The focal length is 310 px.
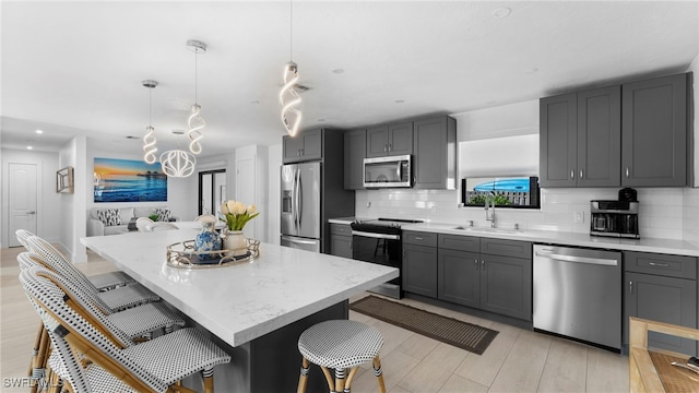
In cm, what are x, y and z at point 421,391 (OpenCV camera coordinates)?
(48, 132, 211)

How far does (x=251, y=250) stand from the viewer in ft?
7.22

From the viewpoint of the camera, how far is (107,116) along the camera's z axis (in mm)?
4438

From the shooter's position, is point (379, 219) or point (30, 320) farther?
point (379, 219)

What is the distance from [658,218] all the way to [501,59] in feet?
6.98

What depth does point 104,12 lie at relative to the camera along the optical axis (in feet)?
6.29

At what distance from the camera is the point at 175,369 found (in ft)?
3.99

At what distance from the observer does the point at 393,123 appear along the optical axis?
442 cm

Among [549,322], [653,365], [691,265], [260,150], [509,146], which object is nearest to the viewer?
[653,365]

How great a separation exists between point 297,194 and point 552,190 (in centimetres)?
349

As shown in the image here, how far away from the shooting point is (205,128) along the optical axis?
5.22 m

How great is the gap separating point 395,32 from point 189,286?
2004mm

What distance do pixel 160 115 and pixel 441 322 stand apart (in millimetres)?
4498

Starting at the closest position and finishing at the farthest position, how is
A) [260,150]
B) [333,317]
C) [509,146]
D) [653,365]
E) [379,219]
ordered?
[653,365], [333,317], [509,146], [379,219], [260,150]

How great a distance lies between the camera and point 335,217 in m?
4.99

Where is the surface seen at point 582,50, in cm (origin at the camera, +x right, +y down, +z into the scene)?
(176, -110, 235)

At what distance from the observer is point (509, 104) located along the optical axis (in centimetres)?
368

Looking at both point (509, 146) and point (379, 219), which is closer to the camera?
point (509, 146)

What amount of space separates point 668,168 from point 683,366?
2.06 metres

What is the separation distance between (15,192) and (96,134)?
370cm

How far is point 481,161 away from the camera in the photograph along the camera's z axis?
12.9 feet

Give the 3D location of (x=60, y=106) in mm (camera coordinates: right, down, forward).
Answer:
(-3638, -1135, 3930)
